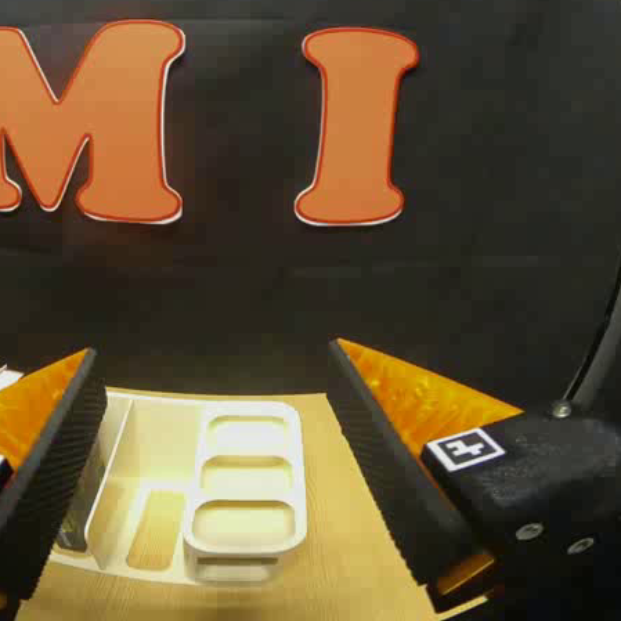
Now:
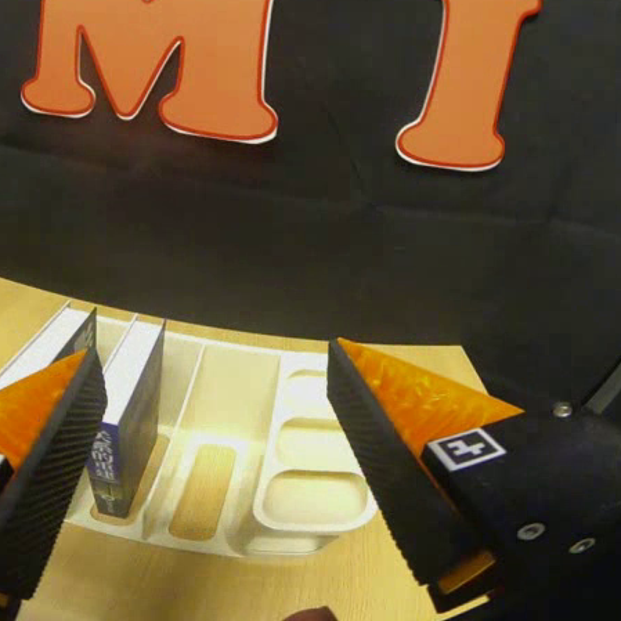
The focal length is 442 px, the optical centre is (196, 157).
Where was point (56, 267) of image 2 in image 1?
[4, 346]
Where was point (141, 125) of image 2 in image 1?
[63, 214]
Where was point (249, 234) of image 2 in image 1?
[174, 304]
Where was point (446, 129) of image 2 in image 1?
[340, 189]
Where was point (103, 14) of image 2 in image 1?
[20, 117]
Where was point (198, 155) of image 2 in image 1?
[116, 237]
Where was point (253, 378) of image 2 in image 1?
[182, 426]
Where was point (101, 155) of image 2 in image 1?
[32, 243]
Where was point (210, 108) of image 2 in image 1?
[121, 195]
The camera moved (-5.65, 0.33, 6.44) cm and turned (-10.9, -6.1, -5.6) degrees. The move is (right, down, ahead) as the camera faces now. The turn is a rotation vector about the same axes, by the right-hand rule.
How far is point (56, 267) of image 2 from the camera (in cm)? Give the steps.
Match in image 1: (4, 346)
Lens distortion: too large to triangulate
Depth ≈ 73.2 cm
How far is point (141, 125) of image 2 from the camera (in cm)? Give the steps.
Match in image 1: (63, 214)
Lens distortion: too large to triangulate
Depth ≈ 58.7 cm
